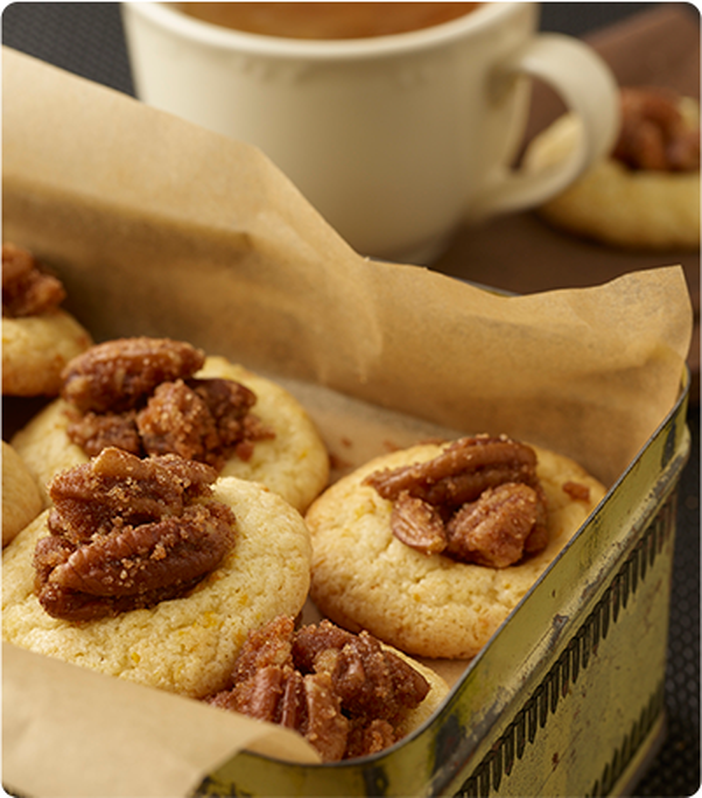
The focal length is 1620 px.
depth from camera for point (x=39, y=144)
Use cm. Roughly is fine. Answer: 40 cm
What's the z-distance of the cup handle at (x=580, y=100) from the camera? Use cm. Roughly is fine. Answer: 47 cm
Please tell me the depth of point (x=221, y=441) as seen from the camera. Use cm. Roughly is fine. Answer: 38 cm
